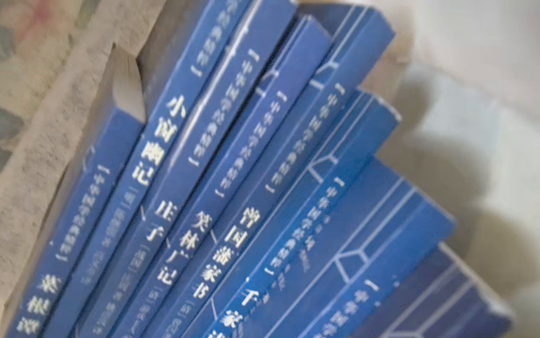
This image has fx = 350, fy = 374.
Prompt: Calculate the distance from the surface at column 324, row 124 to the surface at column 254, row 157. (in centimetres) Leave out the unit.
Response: 1.9

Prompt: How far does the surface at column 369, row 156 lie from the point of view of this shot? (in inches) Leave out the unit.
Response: 3.2

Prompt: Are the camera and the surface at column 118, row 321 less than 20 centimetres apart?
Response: yes

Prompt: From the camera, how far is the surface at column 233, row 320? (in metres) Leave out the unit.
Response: 0.086

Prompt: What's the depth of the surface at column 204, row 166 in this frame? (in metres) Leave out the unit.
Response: 0.092

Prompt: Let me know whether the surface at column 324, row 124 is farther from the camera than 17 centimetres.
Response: no

